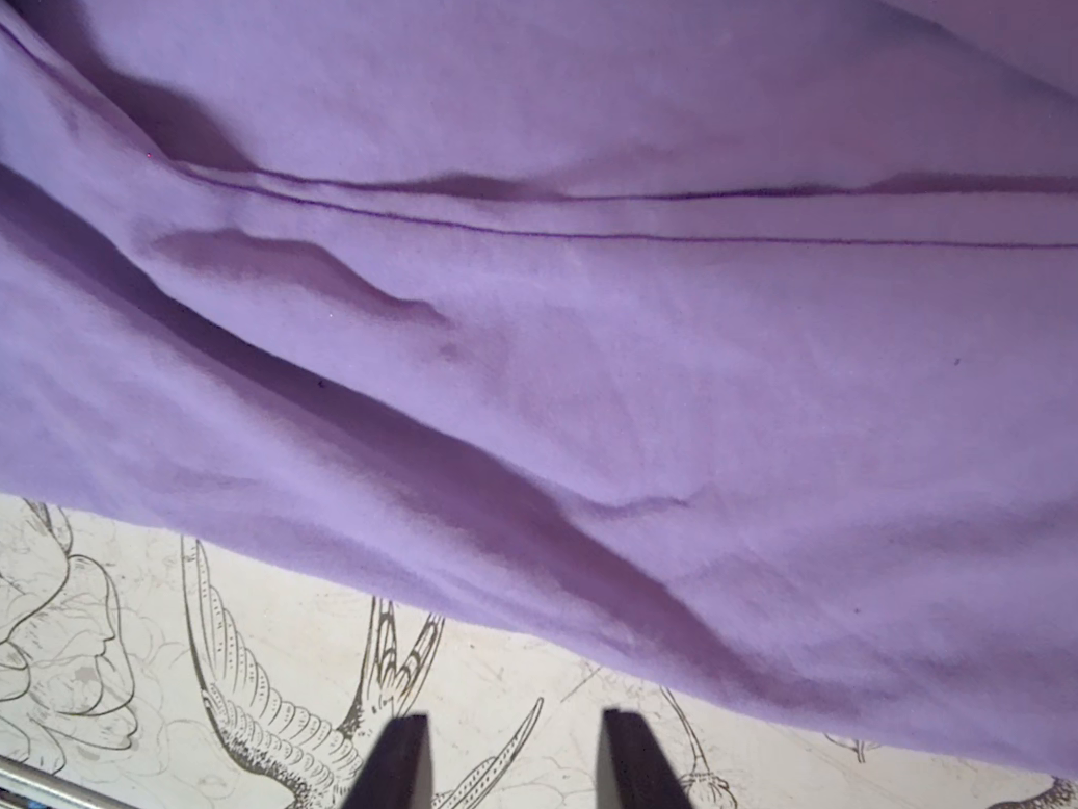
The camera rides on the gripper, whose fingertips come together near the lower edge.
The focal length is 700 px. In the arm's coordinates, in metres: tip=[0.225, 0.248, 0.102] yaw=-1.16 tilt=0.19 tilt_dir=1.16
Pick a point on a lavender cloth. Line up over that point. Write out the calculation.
Lavender cloth: at (511, 243)
Going straight down, the gripper lands at: (564, 450)
Error right in the image ≈ -0.013 m
Error up in the image ≈ 0.049 m
Image right, in the arm's axes = (cos(yaw), sin(yaw)) = (cos(-1.16), sin(-1.16)) = (0.399, -0.917)
Image up, in the arm's axes = (-sin(yaw), cos(yaw)) = (0.917, 0.399)
Move = error right * image right + error up * image up = -0.013 * (0.399, -0.917) + 0.049 * (0.917, 0.399) = (0.040, 0.031) m
Goal = tip + move = (0.225, 0.248) + (0.040, 0.031) = (0.265, 0.279) m
Distance to move = sqrt(0.040^2 + 0.031^2) = 0.051 m
Already lined up (within 0.02 m)? 0.051 >= 0.02, so no
